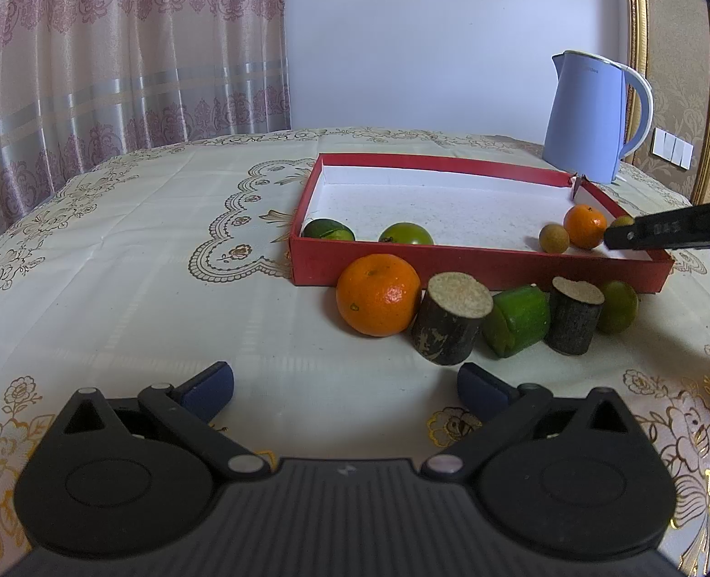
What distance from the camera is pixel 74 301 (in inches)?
7.45

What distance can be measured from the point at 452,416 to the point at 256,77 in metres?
1.315

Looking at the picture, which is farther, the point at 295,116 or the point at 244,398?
the point at 295,116

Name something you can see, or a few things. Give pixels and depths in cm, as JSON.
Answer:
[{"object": "tray", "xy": [468, 263], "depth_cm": 19.2}, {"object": "patterned cloth", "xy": [127, 268], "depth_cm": 22.4}, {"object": "green block", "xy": [520, 321], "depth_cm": 14.9}, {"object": "green fruit", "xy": [620, 306], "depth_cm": 16.2}]

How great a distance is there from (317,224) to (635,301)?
21.5cm

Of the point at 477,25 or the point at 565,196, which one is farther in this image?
the point at 477,25

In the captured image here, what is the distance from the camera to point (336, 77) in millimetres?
1087

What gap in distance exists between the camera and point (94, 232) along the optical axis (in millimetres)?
275

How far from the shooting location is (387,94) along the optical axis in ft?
3.511

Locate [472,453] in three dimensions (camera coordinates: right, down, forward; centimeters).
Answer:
(2.5, 3.5, 6.4)

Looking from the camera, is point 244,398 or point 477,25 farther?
point 477,25

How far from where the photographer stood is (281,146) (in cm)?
49.3

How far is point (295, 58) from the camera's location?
1.081 meters

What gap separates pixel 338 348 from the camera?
170 millimetres

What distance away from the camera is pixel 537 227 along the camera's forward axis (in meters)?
0.289

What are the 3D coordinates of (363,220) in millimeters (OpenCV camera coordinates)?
(7, -57, 281)

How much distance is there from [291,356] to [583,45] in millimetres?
1261

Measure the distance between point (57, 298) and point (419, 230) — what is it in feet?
0.914
